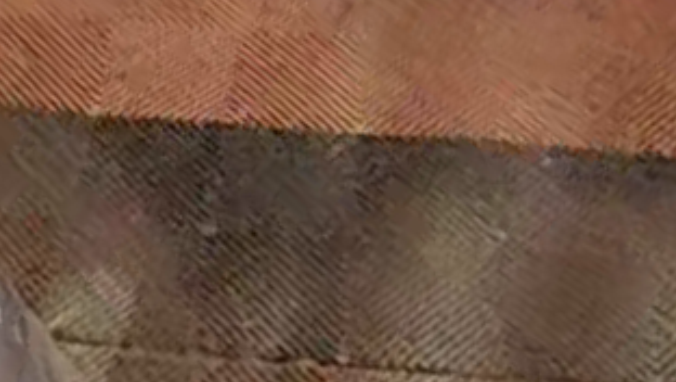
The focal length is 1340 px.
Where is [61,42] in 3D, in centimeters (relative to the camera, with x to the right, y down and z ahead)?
(-44.7, -24.0, 214.7)

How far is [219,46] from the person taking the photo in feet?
7.049

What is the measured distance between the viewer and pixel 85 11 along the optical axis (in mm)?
2170

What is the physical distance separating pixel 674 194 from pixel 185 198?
71.0 centimetres

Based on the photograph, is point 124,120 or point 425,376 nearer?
point 425,376

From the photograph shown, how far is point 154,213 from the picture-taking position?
6.460ft

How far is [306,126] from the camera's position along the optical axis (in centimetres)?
209.4

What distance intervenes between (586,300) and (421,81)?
470 mm

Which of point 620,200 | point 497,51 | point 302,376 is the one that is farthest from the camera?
point 497,51

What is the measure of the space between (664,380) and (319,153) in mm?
604

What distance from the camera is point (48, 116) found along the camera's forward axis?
206.7cm

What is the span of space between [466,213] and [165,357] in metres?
0.496

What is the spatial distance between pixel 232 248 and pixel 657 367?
23.58 inches

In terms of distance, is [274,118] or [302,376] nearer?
[302,376]

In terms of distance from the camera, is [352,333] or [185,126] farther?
[185,126]

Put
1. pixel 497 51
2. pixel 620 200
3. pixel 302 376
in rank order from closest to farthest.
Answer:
pixel 302 376
pixel 620 200
pixel 497 51

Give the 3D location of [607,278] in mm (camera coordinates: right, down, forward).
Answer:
(373, 121, 1903)

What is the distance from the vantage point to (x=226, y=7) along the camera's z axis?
2200 millimetres

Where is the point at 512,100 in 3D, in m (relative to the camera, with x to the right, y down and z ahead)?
(0.271, -0.141, 2.124)

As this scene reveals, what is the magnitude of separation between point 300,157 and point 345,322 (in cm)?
31.6

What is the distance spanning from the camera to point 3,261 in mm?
1870

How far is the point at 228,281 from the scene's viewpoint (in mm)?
1882

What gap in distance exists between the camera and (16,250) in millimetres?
1888
